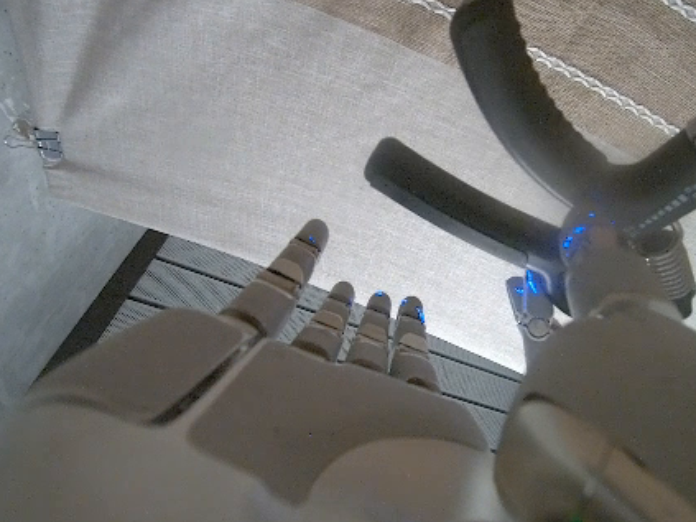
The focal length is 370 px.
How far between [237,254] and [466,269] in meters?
0.457

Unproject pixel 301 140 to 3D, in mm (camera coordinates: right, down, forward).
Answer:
(-68, -177, 613)

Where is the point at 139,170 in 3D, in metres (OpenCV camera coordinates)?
(-0.358, -0.145, 0.710)

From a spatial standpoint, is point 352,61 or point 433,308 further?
point 433,308

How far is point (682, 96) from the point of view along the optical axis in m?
0.458

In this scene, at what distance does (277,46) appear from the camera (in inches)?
21.24

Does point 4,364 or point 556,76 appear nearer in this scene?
point 556,76

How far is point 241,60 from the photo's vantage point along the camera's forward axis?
22.08 inches

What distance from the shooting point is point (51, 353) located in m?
1.207

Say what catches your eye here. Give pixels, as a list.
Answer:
- exerciser [556, 163]

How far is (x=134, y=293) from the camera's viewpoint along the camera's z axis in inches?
55.15

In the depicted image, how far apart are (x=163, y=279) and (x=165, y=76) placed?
3.303 feet

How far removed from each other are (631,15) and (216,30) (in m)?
0.539

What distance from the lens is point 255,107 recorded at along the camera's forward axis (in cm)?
59.8

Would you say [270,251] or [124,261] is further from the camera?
[124,261]

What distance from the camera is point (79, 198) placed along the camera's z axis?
0.768 meters

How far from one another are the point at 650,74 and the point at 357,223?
480 mm

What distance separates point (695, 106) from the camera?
0.462m
